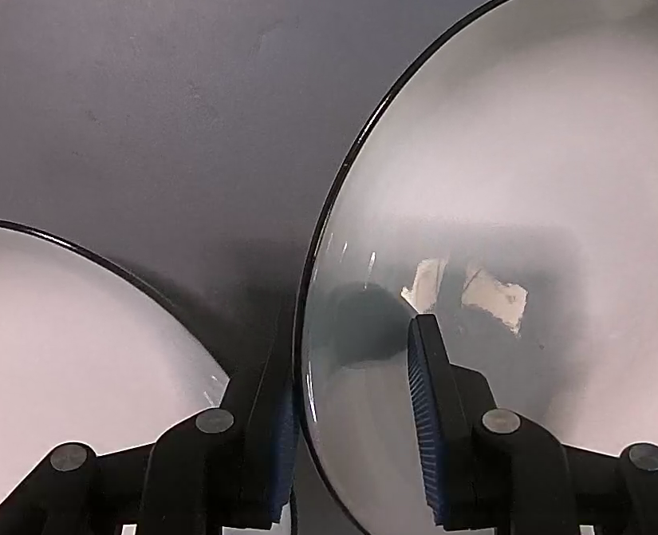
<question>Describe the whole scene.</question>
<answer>Two white, dark-rimmed dishes are partly in view on a plain grey surface, one at the lower left and a larger-looking one on the right. The two black fingers of a gripper reach in from the bottom, on either side of the right dish's edge. Shadows and reflections show on the glossy right dish.</answer>
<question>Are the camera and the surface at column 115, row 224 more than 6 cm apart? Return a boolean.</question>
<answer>True</answer>
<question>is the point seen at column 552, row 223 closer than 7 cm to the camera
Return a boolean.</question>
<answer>False</answer>
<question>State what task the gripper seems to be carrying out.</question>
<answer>It seems to be grasping a dish by its rim, perhaps to pick it up or put it down.</answer>
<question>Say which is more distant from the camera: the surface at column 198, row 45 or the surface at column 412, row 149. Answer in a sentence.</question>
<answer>Out of the surface at column 198, row 45 and the surface at column 412, row 149, the one further from the camera is the surface at column 198, row 45.</answer>
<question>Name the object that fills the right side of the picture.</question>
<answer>A white plate with a black rim</answer>
